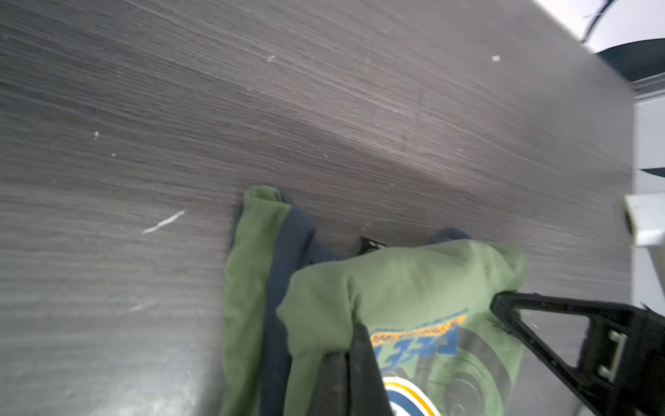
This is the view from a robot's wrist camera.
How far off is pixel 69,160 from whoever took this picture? I'd say 14.8 cm.
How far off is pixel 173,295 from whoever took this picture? I'd say 16.9 cm.
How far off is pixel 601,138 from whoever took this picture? I'd say 41.2 cm.
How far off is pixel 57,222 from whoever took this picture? I'd say 14.7 cm.
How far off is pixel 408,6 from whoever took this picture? I'd say 24.7 cm.
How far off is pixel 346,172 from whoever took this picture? I'd say 21.7 cm.
